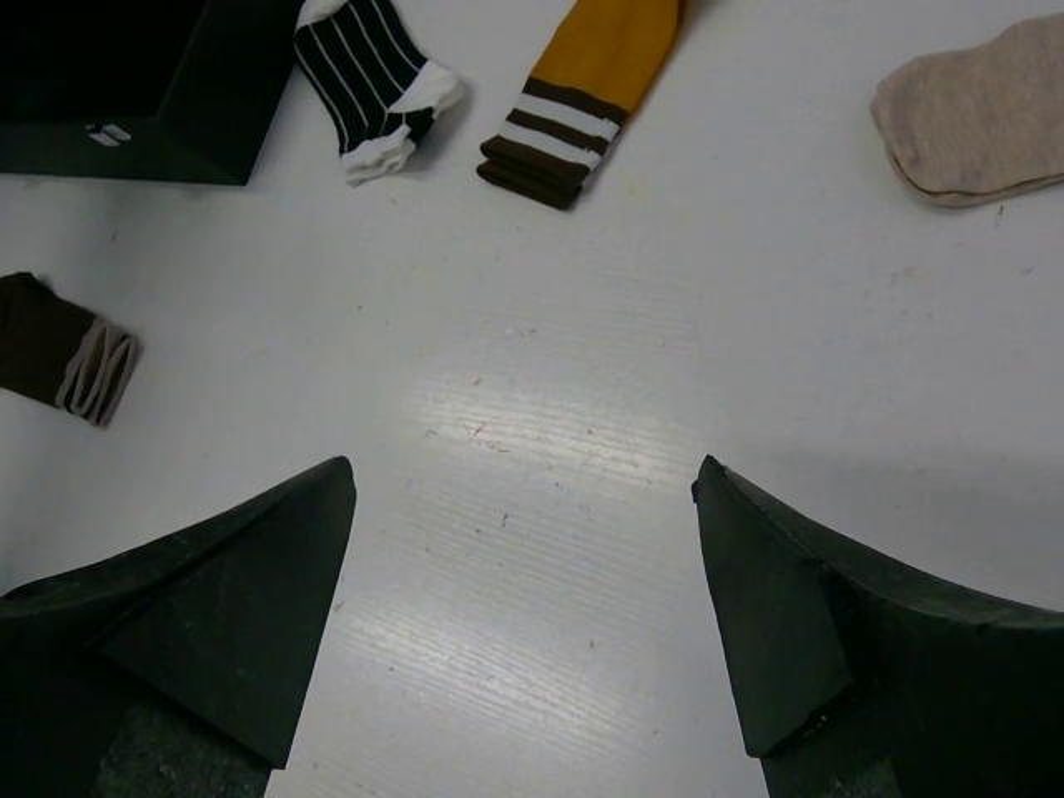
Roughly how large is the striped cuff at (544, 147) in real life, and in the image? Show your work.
Physical size ≈ 7.0 cm
Opposite edges: (520, 191), (578, 90)
Size in pixels = √((578 - 520)² + (191 - 90)²) = 116 px
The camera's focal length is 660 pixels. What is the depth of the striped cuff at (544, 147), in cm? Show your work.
Distance from the camera = focal length × physical size / size in pixels = 660 × 7.0 / 116 = 39.8 cm
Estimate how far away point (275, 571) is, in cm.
10.7
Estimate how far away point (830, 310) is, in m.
0.304
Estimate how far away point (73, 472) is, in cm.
47.2
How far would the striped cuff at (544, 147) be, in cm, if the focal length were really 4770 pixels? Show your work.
Distance from the camera = focal length × physical size / size in pixels = 4770 × 7.0 / 116 = 287.8 cm
